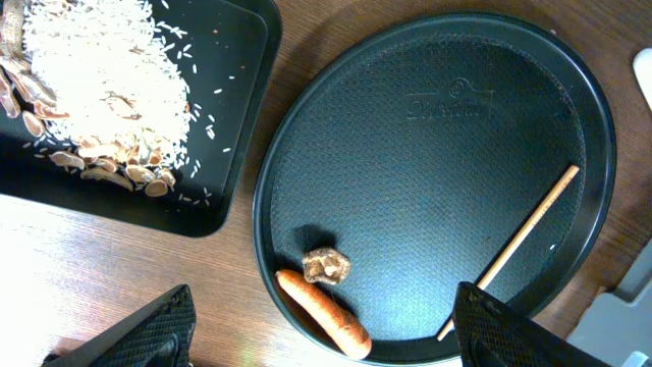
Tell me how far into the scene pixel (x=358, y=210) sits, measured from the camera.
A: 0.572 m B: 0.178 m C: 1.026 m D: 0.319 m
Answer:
D
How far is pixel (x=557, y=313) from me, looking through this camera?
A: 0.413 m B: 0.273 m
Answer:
A
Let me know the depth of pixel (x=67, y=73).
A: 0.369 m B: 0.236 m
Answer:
B
